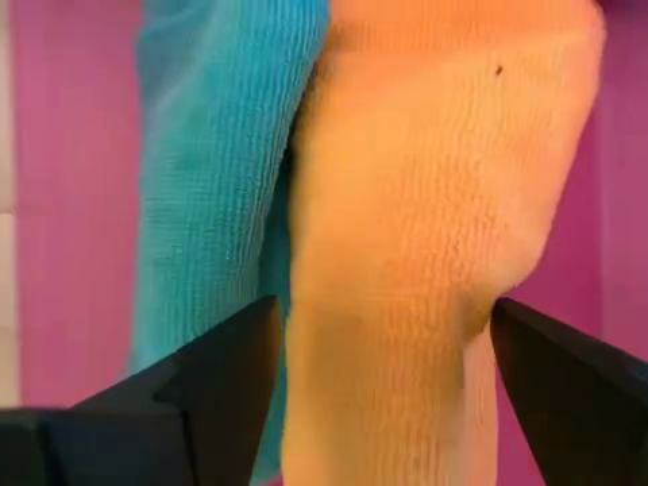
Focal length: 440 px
left or right from the gripper to the teal towel at (227, 49):
left
left-right and up-down from the gripper's centerline to the orange towel at (452, 95):
1.5 cm to the right, then 5.2 cm up
the teal towel at (227, 49) depth along approach from the fingertips:
2.1 cm
vertical aim offset for the teal towel at (227, 49), gripper frame:
6.3 cm up
the orange towel at (452, 95) depth estimate:
10.9 cm
